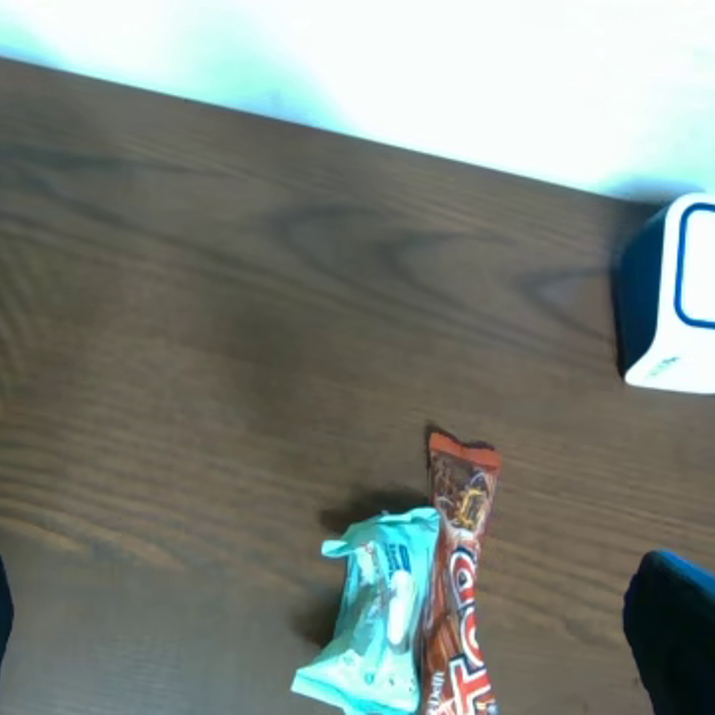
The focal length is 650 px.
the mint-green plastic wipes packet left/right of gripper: right
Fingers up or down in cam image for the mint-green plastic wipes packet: down
